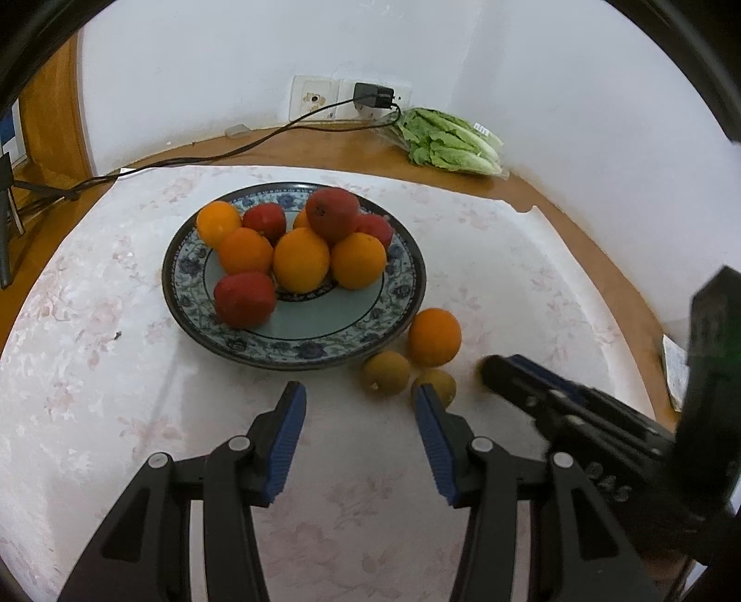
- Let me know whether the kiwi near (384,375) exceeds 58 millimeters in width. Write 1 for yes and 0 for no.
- 0
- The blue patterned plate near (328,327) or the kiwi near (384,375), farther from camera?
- the blue patterned plate
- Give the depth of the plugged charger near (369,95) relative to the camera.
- 353 millimeters
